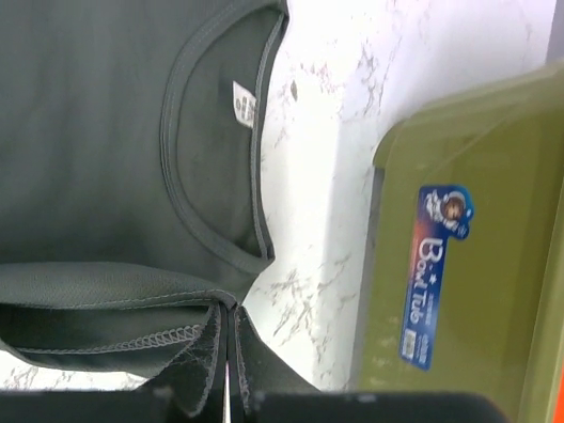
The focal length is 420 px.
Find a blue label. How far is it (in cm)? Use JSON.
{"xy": [444, 205], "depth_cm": 25.7}
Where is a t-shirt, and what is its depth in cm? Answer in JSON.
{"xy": [77, 138], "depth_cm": 24.9}
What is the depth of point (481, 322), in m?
0.229
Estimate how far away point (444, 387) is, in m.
0.252
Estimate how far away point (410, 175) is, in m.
0.288
